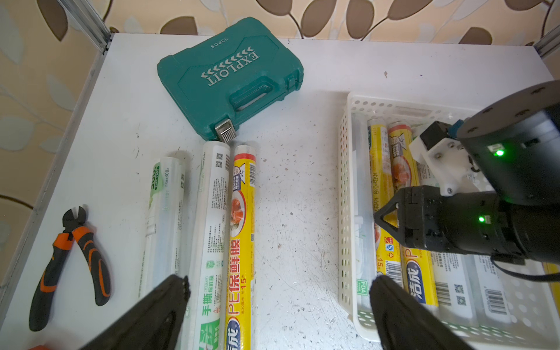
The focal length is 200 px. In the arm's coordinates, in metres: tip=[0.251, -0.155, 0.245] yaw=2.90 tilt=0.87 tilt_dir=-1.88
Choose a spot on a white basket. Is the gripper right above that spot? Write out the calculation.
White basket: pixel (488, 337)
Going straight down, the gripper lands at: (268, 268)
Offset right in the picture: about 0.276 m
Offset up in the picture: about -0.074 m
Picture right, in the arm's axes = (cos(yaw), sin(yaw)) = (cos(2.90), sin(2.90)) = (-0.971, 0.239)
Picture up, in the arm's axes = (-sin(yaw), cos(yaw)) = (-0.239, -0.971)
Move = offset right * picture right + offset up * picture up = 0.276 * (-0.971, 0.239) + (-0.074) * (-0.239, -0.971) = (-0.250, 0.138) m
Target = tip + move = (0.251, -0.155) + (-0.250, 0.138) = (0.001, -0.017) m
Distance to move = sqrt((-0.250)^2 + 0.138^2) = 0.286 m
Lined up (within 0.02 m)? 0.286 >= 0.02, so no
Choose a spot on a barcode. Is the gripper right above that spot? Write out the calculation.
Barcode: pixel (442, 288)
Going straight down, the gripper lands at: (268, 268)
Offset right in the picture: about 0.250 m
Offset up in the picture: about -0.026 m
Picture right, in the arm's axes = (cos(yaw), sin(yaw)) = (cos(2.90), sin(2.90)) = (-0.971, 0.239)
Picture up, in the arm's axes = (-sin(yaw), cos(yaw)) = (-0.239, -0.971)
Move = offset right * picture right + offset up * picture up = 0.250 * (-0.971, 0.239) + (-0.026) * (-0.239, -0.971) = (-0.237, 0.085) m
Target = tip + move = (0.251, -0.155) + (-0.237, 0.085) = (0.014, -0.070) m
Distance to move = sqrt((-0.237)^2 + 0.085^2) = 0.252 m
Lined up (within 0.02 m)? 0.252 >= 0.02, so no
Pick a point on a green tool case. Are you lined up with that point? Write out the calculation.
Green tool case: pixel (224, 78)
Going straight down, the gripper lands at: (268, 268)
Offset right in the picture: about -0.090 m
Offset up in the picture: about 0.315 m
Picture right, in the arm's axes = (cos(yaw), sin(yaw)) = (cos(2.90), sin(2.90)) = (-0.971, 0.239)
Picture up, in the arm's axes = (-sin(yaw), cos(yaw)) = (-0.239, -0.971)
Move = offset right * picture right + offset up * picture up = -0.090 * (-0.971, 0.239) + 0.315 * (-0.239, -0.971) = (0.012, -0.327) m
Target = tip + move = (0.251, -0.155) + (0.012, -0.327) = (0.263, -0.482) m
Distance to move = sqrt(0.012^2 + (-0.327)^2) = 0.327 m
Lined up (within 0.02 m)? 0.327 >= 0.02, so no
